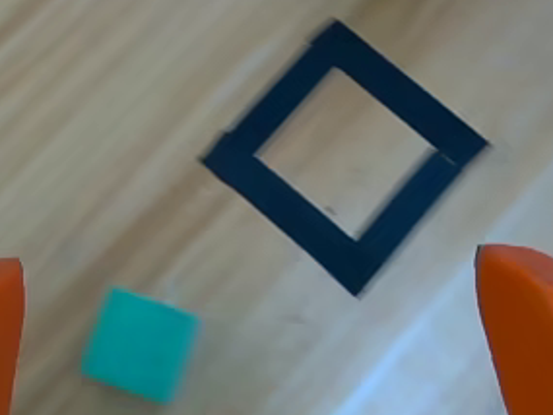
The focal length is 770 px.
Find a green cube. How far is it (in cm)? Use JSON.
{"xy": [138, 344], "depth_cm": 32.5}
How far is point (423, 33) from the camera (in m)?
0.385
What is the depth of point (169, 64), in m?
0.391
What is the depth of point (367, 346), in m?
0.359
